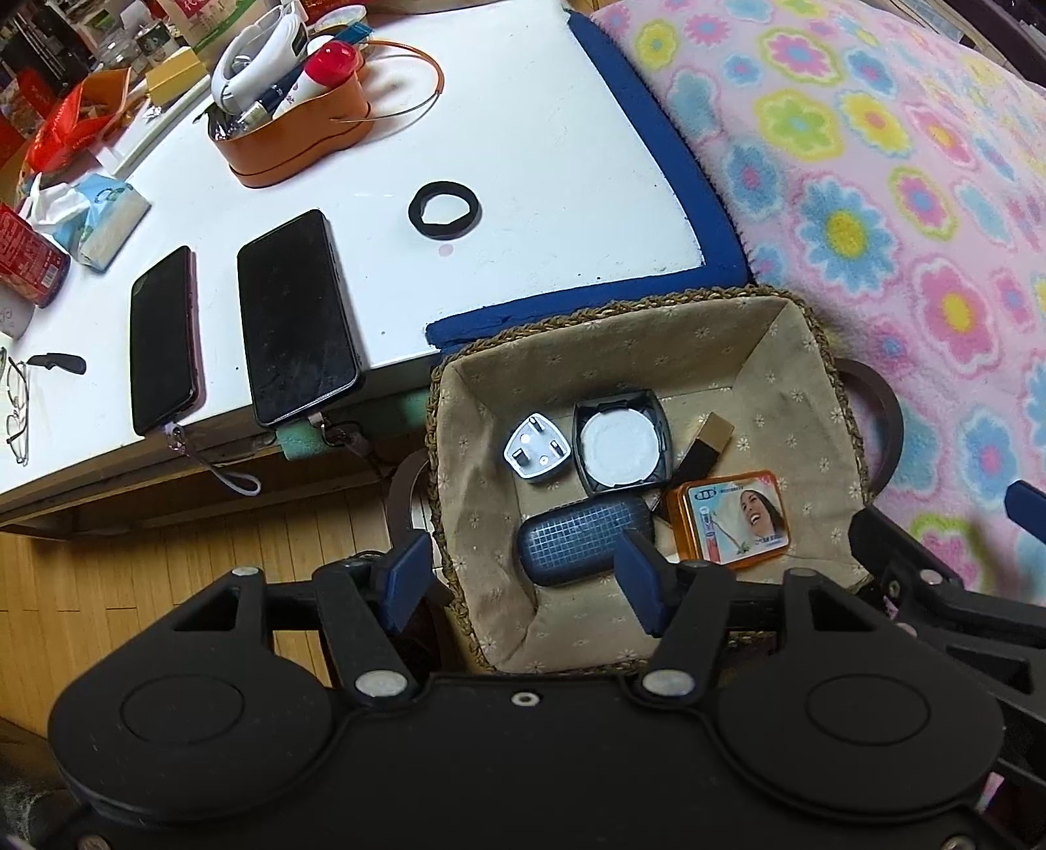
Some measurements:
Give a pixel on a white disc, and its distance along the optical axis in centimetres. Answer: (618, 448), 31.8 cm
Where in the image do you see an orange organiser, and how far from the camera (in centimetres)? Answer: (295, 138), 31.4 cm
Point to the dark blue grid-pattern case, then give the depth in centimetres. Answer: (582, 540), 29.1 cm
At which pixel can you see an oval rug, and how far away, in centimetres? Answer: I can't tell, because I don't see any oval rug.
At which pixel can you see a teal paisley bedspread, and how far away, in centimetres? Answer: This image doesn't seem to have a teal paisley bedspread in it.
